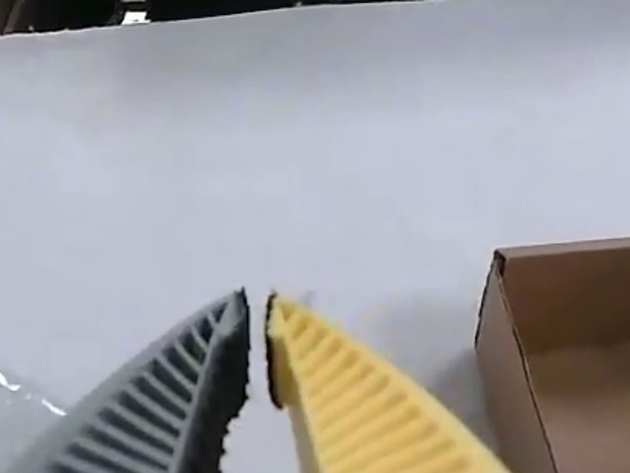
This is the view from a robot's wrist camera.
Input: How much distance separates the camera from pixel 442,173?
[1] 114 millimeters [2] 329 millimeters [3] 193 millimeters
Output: 2
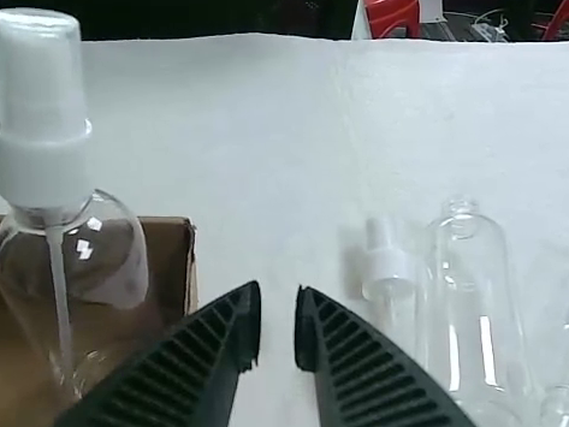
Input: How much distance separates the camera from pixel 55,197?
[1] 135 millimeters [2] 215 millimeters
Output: 1
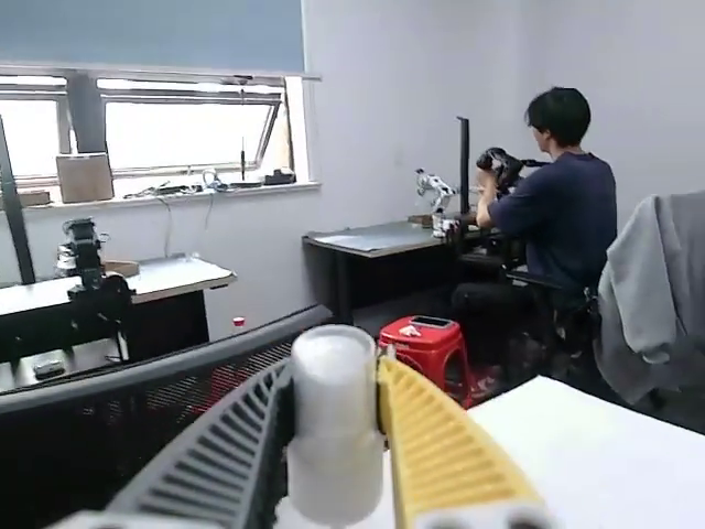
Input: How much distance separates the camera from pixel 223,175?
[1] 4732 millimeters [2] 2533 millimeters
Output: 2
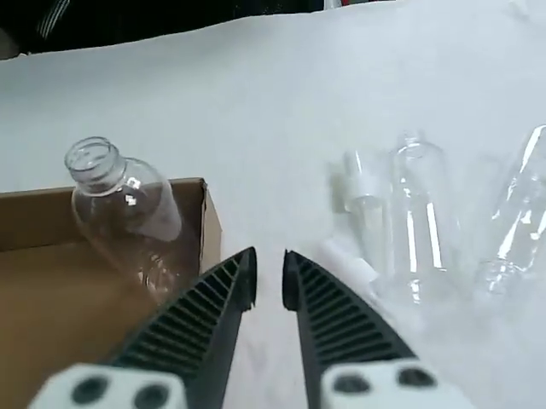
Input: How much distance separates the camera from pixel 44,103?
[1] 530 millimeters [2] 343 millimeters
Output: 2
